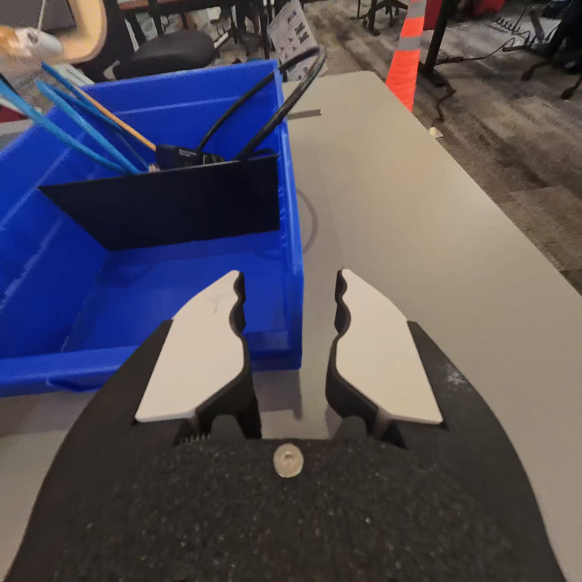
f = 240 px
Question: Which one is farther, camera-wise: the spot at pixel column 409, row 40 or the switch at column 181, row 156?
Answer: My answer is the spot at pixel column 409, row 40.

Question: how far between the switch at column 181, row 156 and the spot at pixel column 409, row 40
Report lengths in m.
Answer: Around 1.730 m.

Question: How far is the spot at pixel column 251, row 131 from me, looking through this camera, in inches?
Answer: Somewhere near 11.5 in.

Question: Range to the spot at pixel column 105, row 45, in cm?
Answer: I'd estimate 123.2 cm.

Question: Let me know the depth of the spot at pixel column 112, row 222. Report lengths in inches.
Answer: The camera is 9.0 in from the spot at pixel column 112, row 222.

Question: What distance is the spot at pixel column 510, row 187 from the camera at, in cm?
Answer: 124.5 cm.

